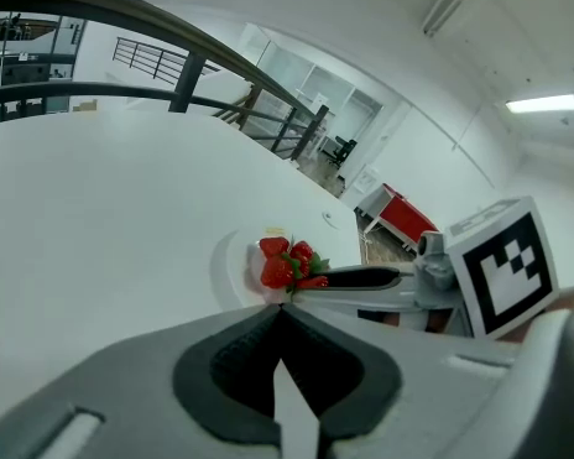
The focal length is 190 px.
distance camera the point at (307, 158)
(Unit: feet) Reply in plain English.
It's about 15.7 feet away.
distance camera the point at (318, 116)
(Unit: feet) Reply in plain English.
It's about 9.5 feet away.
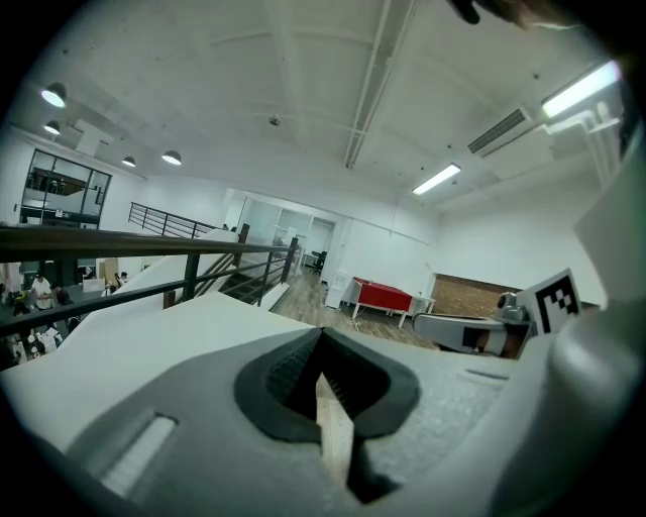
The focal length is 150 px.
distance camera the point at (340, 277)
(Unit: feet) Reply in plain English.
It's about 10.6 feet away.
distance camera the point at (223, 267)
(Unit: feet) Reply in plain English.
It's about 10.4 feet away.
